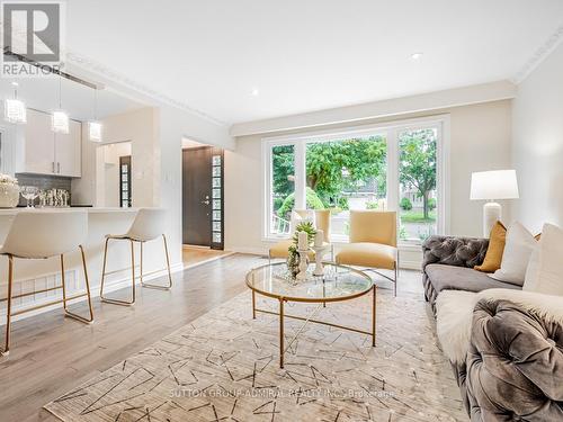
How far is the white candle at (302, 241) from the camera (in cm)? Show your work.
Opposite edges: (302, 231), (302, 251)
Real size: about 16.4 cm
Apparent size = 251 - 231 = 20 px
Focal length: about 280 px
Distance from the camera = focal length * real size / apparent size = 280 * 16.4 / 20 = 229.6 cm
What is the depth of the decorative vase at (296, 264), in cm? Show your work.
Opposite edges: (295, 252), (295, 279)
Real size: about 22.4 cm
Apparent size = 279 - 252 = 27 px
Distance from the camera = focal length * real size / apparent size = 280 * 22.4 / 27 = 232.3 cm
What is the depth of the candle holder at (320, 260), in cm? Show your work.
Opposite edges: (321, 245), (319, 276)
Real size: about 26.2 cm
Apparent size = sqrt((321 - 319)^2 + (276 - 245)^2) = 31 px
Distance from the camera = focal length * real size / apparent size = 280 * 26.2 / 31 = 236.6 cm
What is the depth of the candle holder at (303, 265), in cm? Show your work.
Opposite edges: (303, 249), (302, 280)
Real size: about 25.6 cm
Apparent size = sqrt((303 - 302)^2 + (280 - 249)^2) = 31 px
Distance from the camera = focal length * real size / apparent size = 280 * 25.6 / 31 = 231.2 cm
